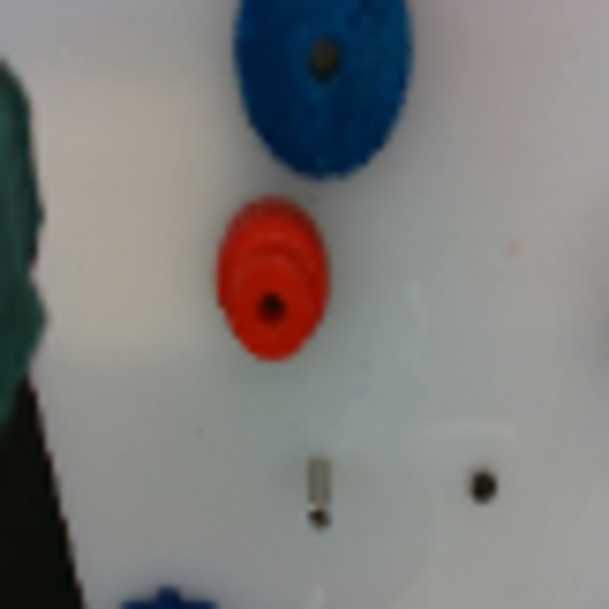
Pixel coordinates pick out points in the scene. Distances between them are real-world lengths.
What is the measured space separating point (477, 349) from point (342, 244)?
104 millimetres

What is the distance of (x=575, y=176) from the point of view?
29.6 cm

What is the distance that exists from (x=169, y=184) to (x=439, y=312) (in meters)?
0.17

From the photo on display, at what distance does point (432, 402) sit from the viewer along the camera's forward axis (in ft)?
1.13

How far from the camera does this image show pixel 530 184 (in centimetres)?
29.9

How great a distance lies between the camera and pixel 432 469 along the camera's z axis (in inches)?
14.24

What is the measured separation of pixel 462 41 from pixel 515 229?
0.11m

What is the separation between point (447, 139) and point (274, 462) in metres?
0.23

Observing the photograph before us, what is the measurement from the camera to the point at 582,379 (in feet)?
1.09

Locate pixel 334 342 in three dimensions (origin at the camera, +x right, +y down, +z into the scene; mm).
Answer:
(18, 23, 338)

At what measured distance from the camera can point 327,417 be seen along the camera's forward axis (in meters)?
0.35

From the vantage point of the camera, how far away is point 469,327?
1.076 ft

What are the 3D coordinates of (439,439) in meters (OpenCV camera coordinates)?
(0.088, 0.088, 0.354)

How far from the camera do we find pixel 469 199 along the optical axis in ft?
1.00
